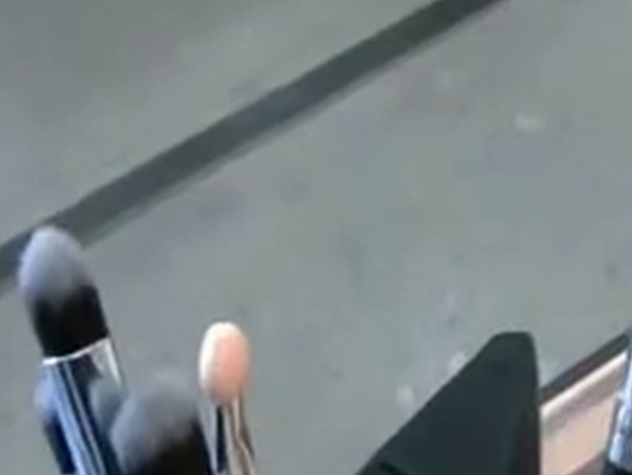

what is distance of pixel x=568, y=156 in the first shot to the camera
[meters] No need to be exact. 1.3 meters
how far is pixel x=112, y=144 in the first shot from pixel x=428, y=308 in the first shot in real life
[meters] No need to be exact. 0.6 meters
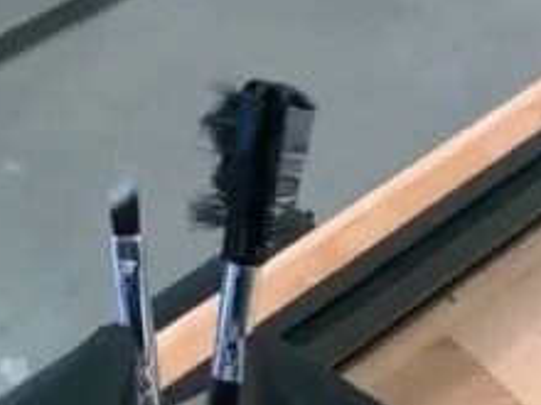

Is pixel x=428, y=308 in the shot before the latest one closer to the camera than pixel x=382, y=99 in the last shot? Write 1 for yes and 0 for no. 1
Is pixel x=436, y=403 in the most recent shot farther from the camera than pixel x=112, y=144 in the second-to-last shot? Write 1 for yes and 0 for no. 0
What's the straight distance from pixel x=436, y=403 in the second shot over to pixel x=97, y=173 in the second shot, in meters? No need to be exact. 1.2 meters
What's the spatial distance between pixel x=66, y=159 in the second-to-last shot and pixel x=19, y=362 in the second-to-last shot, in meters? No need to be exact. 0.3 meters
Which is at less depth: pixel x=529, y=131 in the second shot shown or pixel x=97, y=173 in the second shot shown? Pixel x=529, y=131 in the second shot shown
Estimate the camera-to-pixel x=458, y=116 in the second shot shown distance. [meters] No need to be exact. 1.5 meters
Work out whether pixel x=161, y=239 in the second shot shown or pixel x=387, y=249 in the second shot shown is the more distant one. Pixel x=161, y=239 in the second shot shown
